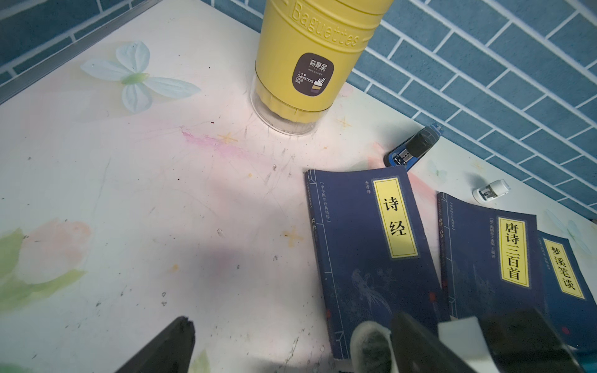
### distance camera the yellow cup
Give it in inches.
7.2 inches

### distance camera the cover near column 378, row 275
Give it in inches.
8.8 inches

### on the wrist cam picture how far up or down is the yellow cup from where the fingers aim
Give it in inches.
up: 5.0 inches

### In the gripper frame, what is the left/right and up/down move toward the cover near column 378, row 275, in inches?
right: 3.6 inches / down: 3.2 inches

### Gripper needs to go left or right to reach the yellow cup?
right

